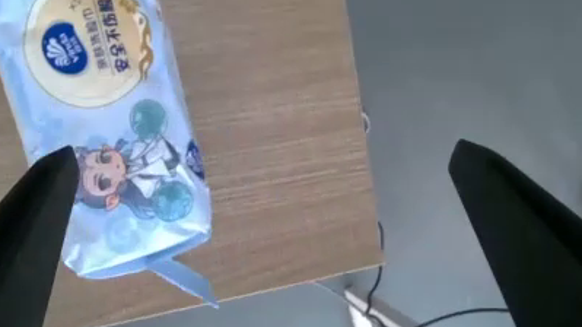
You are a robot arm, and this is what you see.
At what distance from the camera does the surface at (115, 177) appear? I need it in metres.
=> Close to 0.207 m.
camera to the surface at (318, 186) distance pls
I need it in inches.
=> Roughly 13.8 in from the viewpoint.
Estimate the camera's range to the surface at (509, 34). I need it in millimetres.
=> 1330 mm, roughly.
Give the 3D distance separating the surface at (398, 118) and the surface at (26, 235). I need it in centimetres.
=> Somewhere around 120.4 cm.
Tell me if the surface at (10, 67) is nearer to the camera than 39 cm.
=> Yes
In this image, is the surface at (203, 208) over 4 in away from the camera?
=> Yes
